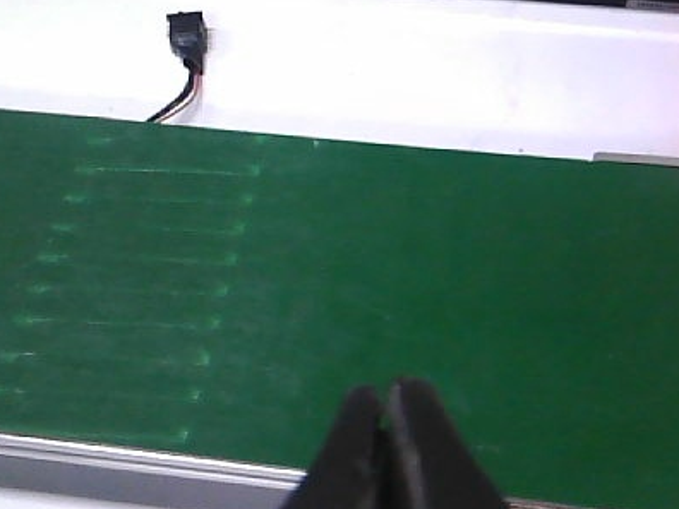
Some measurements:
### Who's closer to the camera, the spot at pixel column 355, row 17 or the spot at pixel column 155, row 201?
spot at pixel column 155, row 201

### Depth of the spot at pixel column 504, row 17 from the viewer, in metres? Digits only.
0.500

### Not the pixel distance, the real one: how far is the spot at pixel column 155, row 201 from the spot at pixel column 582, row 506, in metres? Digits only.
0.207

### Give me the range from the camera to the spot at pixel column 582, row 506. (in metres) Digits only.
0.284

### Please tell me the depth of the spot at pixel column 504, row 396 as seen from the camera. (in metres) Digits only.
0.306

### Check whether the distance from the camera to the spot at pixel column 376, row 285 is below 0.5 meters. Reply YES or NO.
YES

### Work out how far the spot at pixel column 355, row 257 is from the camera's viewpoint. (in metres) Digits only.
0.340

